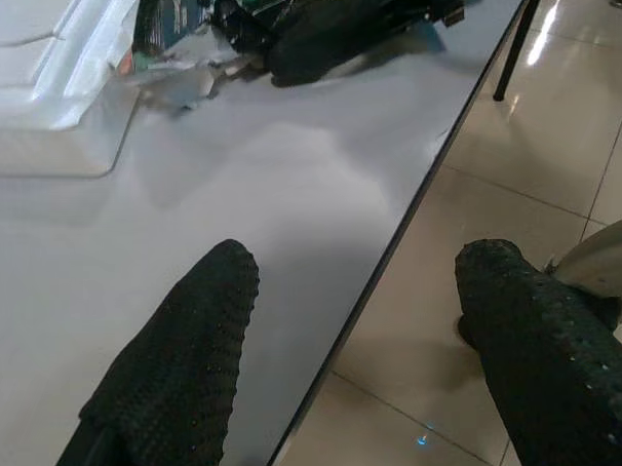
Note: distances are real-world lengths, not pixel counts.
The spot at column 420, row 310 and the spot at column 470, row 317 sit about 78 cm from each other.
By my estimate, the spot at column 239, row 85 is 20 cm from the camera.
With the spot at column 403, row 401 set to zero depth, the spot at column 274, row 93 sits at -60 cm.
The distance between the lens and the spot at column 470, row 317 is 9 cm.
